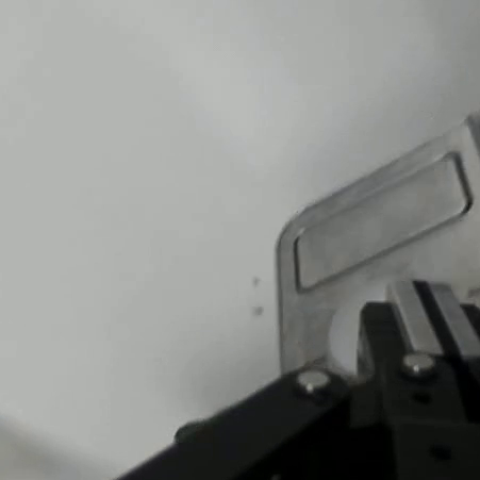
object length the rectangular button: 6.1 centimetres
greater camera distance (the links, the rectangular button): the rectangular button
